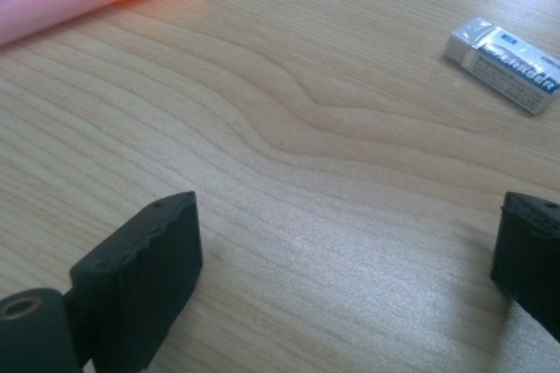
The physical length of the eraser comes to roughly 4.3 centimeters.
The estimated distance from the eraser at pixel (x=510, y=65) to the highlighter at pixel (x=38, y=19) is 18.8 centimeters.
